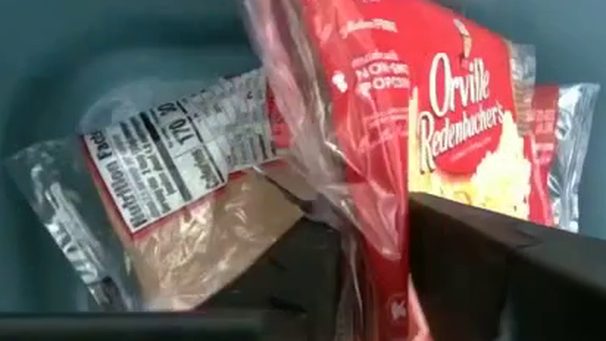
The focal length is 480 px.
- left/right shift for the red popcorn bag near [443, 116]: 18 mm right
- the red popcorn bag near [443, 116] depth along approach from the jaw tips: 13 mm
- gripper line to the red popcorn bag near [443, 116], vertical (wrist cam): 20 mm up
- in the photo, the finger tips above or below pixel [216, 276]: above
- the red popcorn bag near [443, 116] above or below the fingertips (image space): above
